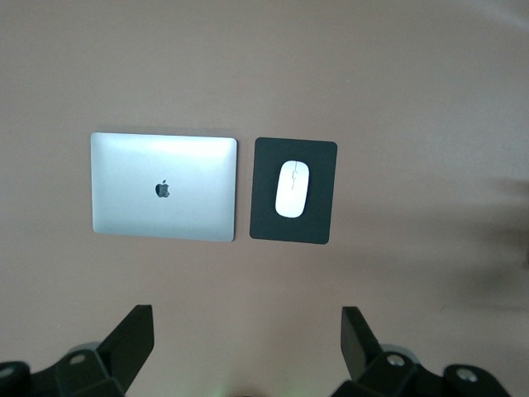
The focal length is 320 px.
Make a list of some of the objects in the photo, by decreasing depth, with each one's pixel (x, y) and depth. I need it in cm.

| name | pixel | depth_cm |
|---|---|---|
| silver laptop | [149, 185] | 66.3 |
| black mouse pad | [313, 226] | 66.1 |
| white computer mouse | [293, 179] | 63.1 |

